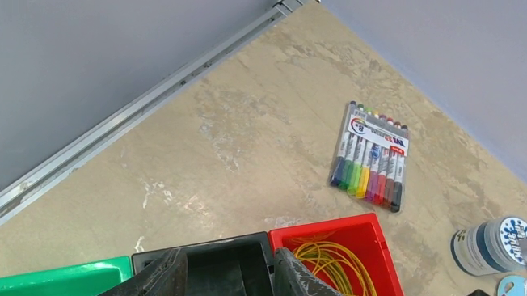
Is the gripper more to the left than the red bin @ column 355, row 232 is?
Yes
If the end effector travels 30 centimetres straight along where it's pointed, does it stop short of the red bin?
No
